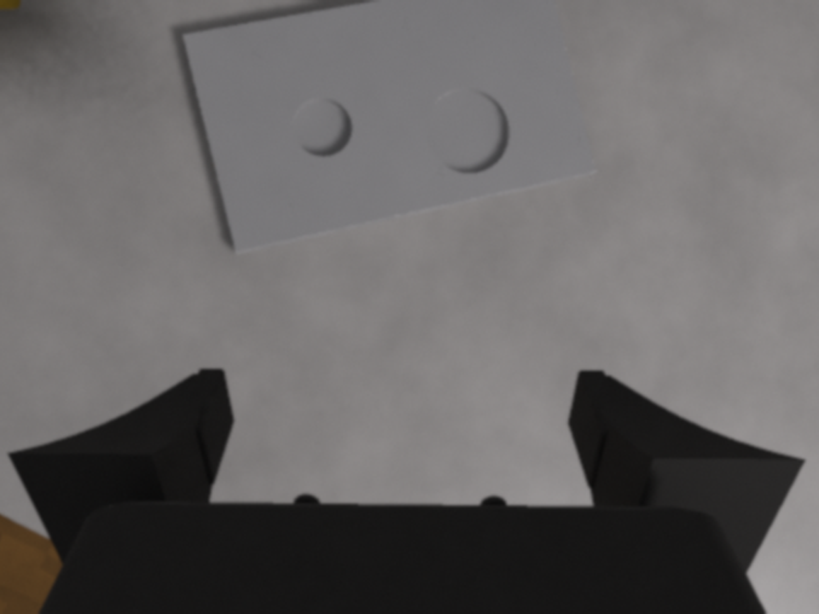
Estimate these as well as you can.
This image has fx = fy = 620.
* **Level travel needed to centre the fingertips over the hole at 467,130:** 149mm
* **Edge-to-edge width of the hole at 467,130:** 50mm
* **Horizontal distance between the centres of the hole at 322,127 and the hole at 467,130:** 84mm
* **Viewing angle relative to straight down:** 10 degrees
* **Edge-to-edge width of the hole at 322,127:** 34mm
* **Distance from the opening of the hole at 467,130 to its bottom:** 5mm
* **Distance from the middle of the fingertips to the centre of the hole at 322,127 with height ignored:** 131mm
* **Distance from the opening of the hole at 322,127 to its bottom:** 6mm
